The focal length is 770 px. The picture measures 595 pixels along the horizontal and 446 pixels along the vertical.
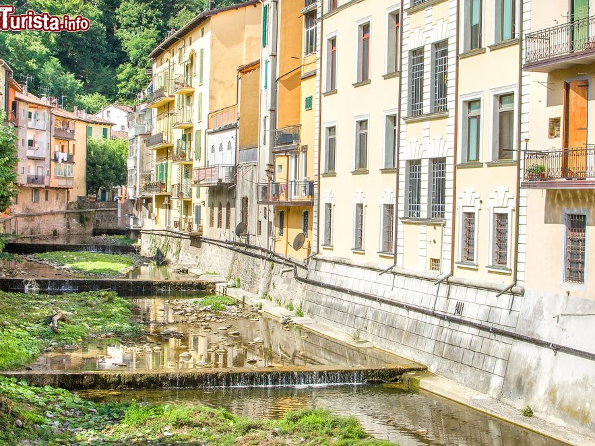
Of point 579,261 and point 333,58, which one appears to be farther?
point 333,58

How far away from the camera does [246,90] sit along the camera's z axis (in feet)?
144

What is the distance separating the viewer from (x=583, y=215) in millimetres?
17170

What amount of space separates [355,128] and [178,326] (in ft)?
35.2

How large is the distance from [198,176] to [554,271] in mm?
36668

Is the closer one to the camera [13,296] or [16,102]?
[13,296]

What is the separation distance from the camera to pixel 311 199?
32.8m

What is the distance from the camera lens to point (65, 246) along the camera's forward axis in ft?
198

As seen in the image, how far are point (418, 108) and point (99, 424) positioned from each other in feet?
45.5

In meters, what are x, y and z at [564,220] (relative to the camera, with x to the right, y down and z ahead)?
(6.11, -0.05, 17.68)

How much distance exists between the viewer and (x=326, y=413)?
18228 mm

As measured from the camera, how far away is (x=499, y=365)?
62.6 ft

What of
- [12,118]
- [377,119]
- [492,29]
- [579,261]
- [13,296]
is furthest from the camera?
[12,118]

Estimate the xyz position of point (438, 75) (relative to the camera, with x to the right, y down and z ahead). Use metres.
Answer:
(4.33, -4.55, 23.74)

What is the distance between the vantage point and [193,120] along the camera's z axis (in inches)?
2293

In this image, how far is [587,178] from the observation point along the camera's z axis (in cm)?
1659

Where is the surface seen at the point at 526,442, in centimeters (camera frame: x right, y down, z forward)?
(490, 470, 1651)

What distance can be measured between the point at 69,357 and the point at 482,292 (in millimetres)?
12999

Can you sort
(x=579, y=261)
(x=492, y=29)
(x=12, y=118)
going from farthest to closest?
(x=12, y=118)
(x=492, y=29)
(x=579, y=261)

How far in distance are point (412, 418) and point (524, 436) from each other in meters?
2.81

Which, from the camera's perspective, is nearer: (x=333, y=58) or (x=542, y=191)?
(x=542, y=191)

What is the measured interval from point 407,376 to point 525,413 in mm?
4663

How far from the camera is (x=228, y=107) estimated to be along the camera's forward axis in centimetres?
4914
